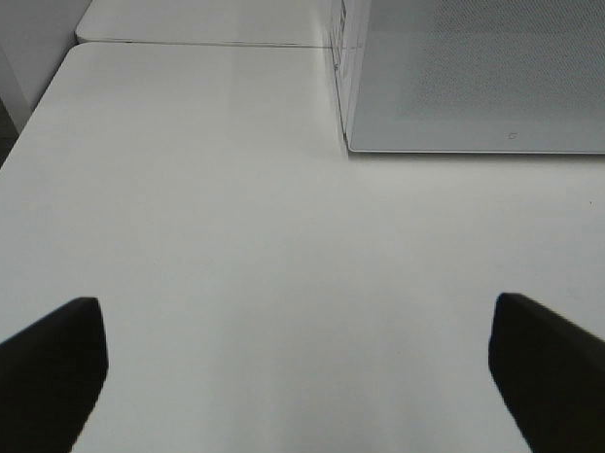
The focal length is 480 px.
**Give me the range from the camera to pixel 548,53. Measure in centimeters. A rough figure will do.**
approximately 40 cm

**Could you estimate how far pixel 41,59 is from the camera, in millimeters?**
approximately 557 mm

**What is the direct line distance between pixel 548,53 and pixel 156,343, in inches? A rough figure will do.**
approximately 15 in

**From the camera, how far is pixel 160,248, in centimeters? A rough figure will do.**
approximately 41 cm

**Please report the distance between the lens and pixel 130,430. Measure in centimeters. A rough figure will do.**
approximately 32 cm

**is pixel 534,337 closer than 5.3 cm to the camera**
no

